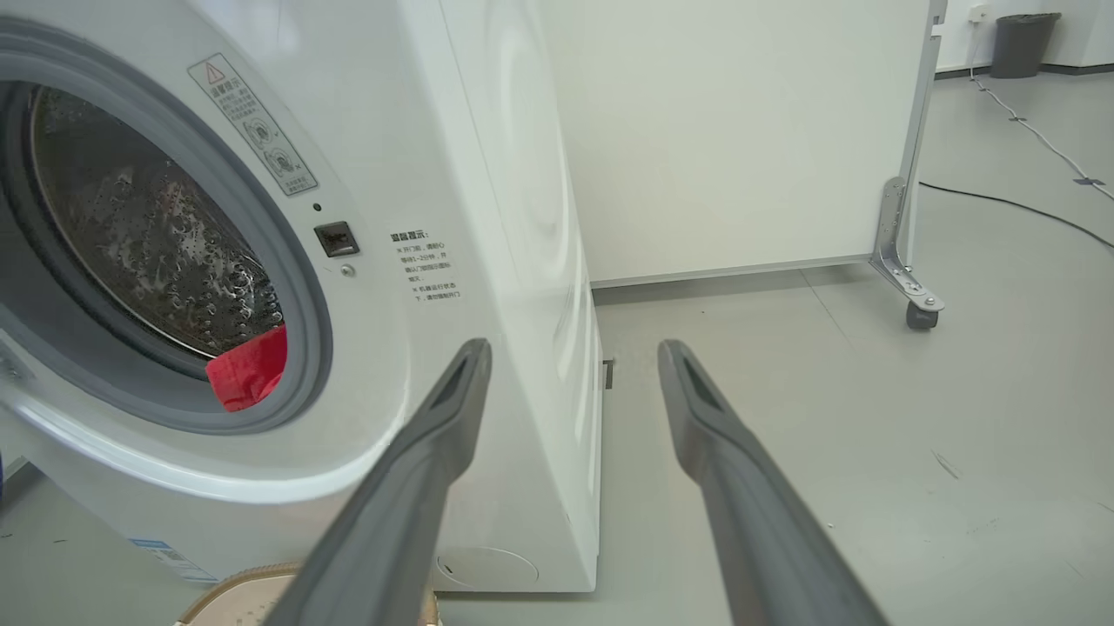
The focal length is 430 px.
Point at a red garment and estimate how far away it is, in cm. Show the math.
Location: (245, 370)
Edge pixels: (242, 345), (267, 394)
Size in pixels = sqrt((267 - 242)**2 + (394 - 345)**2) = 55 px
True size ~ 4.6 cm
Distance from the camera = focal length * true size / size in pixels = 430 * 4.6 / 55 = 36.0 cm
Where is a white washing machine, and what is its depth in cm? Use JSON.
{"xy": [284, 157], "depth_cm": 23.3}
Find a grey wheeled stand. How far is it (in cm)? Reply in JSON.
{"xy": [926, 305], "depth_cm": 69.5}
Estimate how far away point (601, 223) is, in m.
0.837
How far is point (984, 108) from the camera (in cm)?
164.7
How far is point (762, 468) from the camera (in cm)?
7.2
